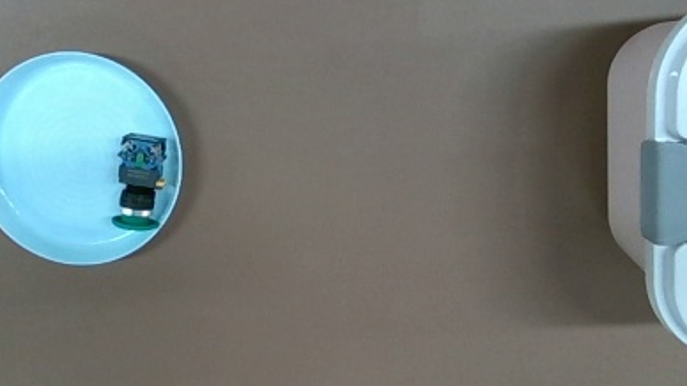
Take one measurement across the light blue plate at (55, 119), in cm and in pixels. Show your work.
Real size: about 18.4 cm
Edges: (3, 230), (147, 86)
Size in pixels = sqrt((147 - 3)^2 + (230 - 86)^2) = 204 px
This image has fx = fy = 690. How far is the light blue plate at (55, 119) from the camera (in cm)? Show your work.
Depth = focal length * real size / size in pixels = 690 * 18.4 / 204 = 62.2 cm
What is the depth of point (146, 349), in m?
0.63
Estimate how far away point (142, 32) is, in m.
0.58
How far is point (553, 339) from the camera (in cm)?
59.7
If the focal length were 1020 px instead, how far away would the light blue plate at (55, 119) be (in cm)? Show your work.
Depth = focal length * real size / size in pixels = 1020 * 18.4 / 204 = 92.0 cm
